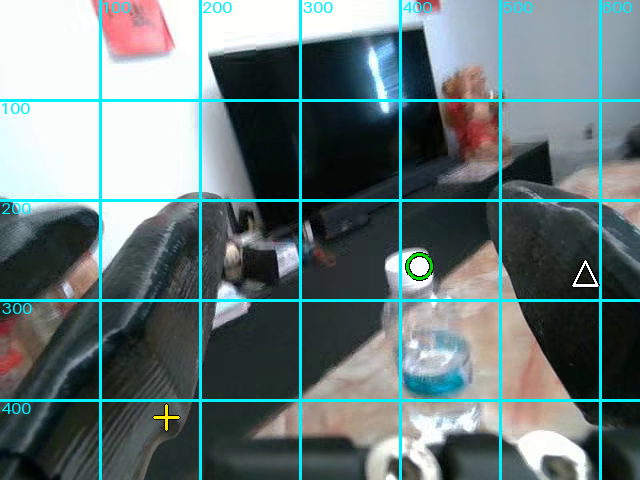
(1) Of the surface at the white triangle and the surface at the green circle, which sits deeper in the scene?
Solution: The surface at the green circle.
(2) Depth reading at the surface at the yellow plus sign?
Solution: 6.9 cm.
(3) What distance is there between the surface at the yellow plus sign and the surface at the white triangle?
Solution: 7.4 cm.
